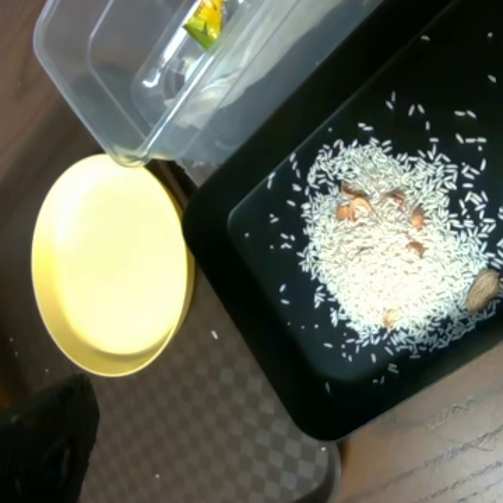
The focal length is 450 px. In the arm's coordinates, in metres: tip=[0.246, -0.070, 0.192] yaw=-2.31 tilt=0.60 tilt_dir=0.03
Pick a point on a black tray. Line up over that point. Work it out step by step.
Black tray: pixel (422, 53)
Where the gripper would land: (457, 303)
Gap right in the image ≈ -0.022 m
Gap up in the image ≈ 0.156 m
Image right, in the arm's axes = (cos(yaw), sin(yaw)) = (cos(-2.31), sin(-2.31)) = (-0.674, -0.739)
Image up, in the arm's axes = (-sin(yaw), cos(yaw)) = (0.739, -0.674)
Move = gap right · image right + gap up · image up = -0.022 · (-0.674, -0.739) + 0.156 · (0.739, -0.674) = (0.130, -0.089) m
Goal = tip + move = (0.246, -0.070) + (0.130, -0.089) = (0.376, -0.159) m
Length of the move = √(0.130² + (-0.089)²) = 0.158 m
Lined up before the move (within 0.02 m)? 0.158 ≥ 0.02, so no
